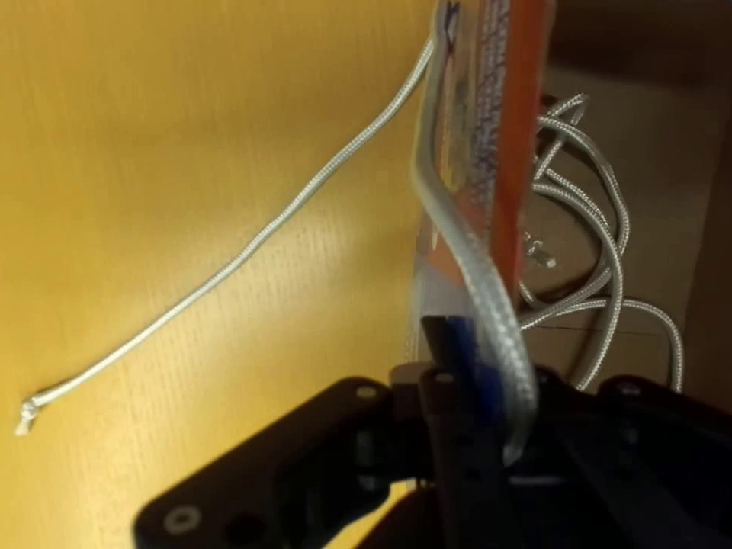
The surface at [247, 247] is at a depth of 33.8 cm.
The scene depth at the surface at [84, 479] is 36.4 cm.
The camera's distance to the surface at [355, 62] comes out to 31.9 cm.
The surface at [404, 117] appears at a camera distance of 32.3 cm.
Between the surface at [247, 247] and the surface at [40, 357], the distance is 15.4 cm.
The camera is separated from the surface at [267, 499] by 9.1 cm.
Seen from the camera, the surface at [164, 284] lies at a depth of 34.4 cm.
